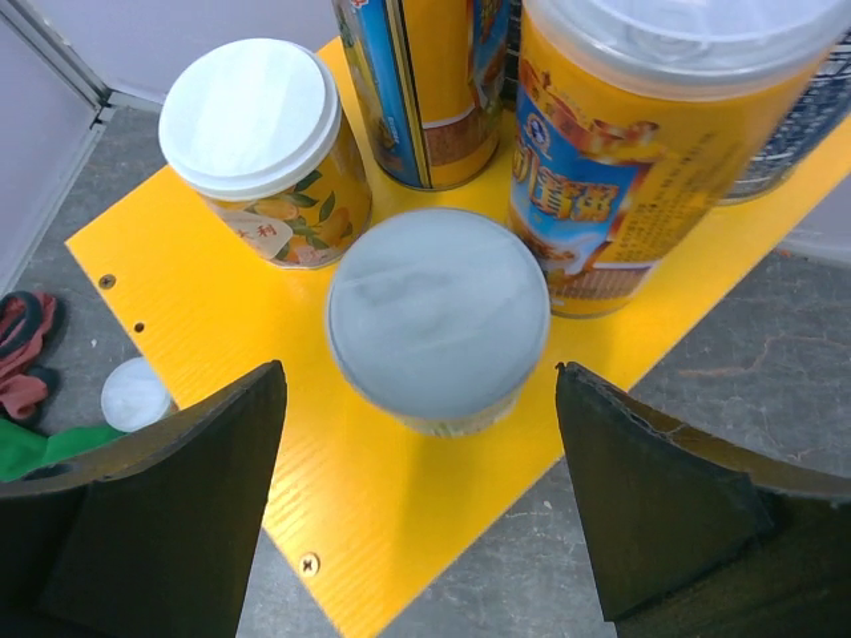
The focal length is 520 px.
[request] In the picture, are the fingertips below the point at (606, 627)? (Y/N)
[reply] N.
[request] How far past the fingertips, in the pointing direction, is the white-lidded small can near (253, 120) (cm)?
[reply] About 8.6 cm, forward only.
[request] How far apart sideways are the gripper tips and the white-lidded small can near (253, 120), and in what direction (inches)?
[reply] Should be 2.3 in left.
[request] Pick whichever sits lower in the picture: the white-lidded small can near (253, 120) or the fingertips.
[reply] In the picture, the fingertips appear lower than the white-lidded small can near (253, 120).
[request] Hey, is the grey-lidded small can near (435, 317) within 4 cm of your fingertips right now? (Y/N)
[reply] Y.
